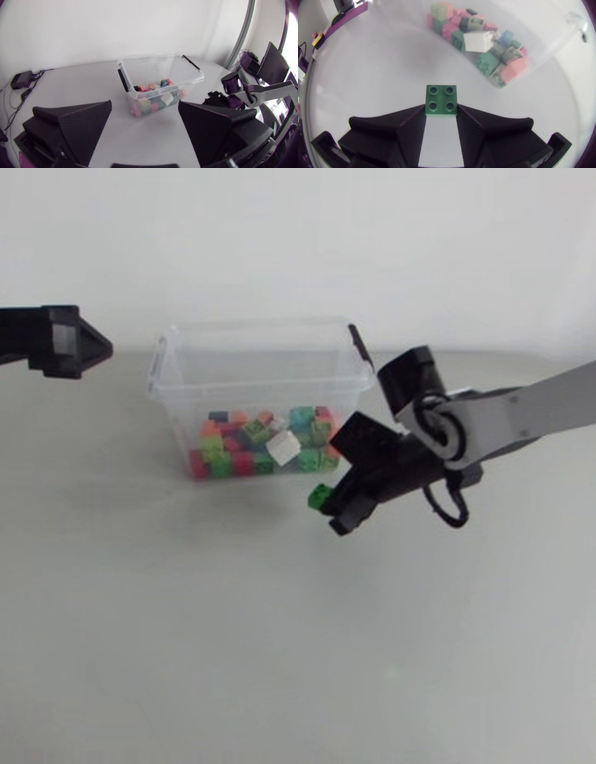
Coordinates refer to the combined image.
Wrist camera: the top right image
Q1. Width of the green brick @ (441, 99) greater than 0.52 inches?
A1. yes

Q2. Could you estimate how far the green brick @ (441, 99) is from the camera?
A2. 4.0 inches

